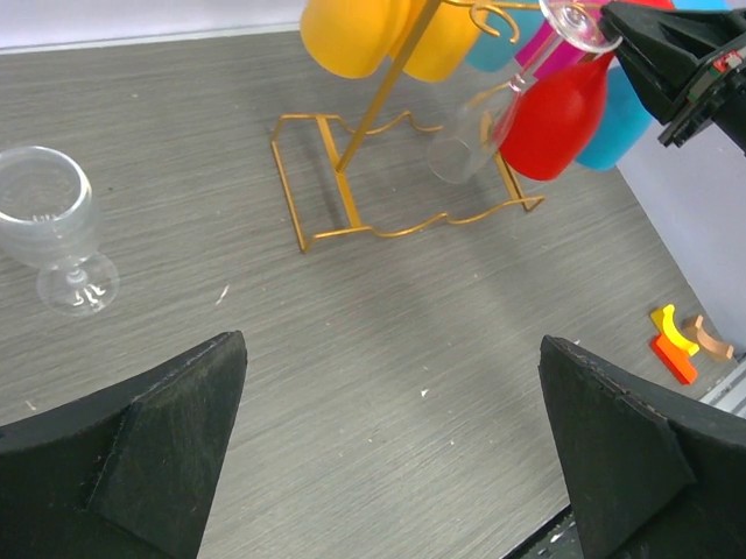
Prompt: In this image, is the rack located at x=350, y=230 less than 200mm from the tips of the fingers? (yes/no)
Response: no

